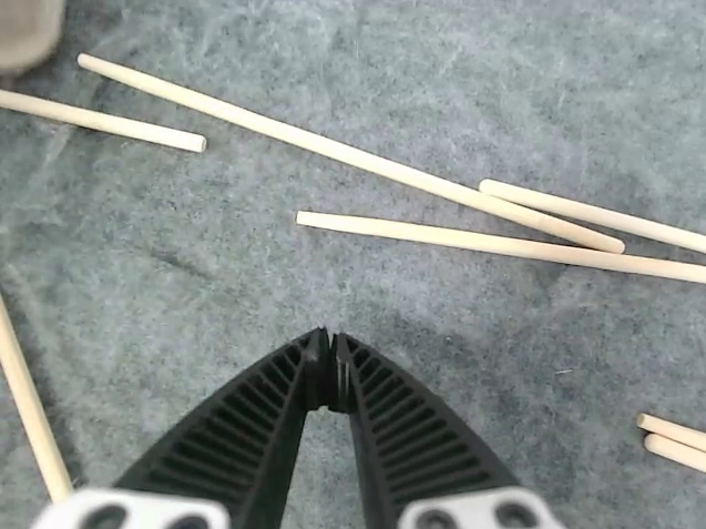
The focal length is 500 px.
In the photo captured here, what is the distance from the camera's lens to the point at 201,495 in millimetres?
81

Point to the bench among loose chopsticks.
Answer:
[463, 240]

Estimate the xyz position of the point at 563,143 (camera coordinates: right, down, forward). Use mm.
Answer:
(74, -43, 179)

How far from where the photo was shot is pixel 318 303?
160 mm

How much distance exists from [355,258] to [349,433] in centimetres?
5.4

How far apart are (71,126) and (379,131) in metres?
0.11

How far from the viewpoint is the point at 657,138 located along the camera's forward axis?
0.18m

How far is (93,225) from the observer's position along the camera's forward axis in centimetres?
16.5

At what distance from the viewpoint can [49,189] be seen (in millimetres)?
167

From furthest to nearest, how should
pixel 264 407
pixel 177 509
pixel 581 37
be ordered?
pixel 581 37 > pixel 264 407 > pixel 177 509

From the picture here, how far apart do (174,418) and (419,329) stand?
0.259 feet

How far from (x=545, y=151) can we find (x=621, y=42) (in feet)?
0.19

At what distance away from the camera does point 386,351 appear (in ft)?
0.52

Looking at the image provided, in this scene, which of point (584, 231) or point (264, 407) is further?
point (584, 231)

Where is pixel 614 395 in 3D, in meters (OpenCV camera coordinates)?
(0.080, 0.040, 0.156)

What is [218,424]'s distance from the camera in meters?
0.10

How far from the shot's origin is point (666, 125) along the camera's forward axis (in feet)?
0.60

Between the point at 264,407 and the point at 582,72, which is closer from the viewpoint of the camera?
the point at 264,407
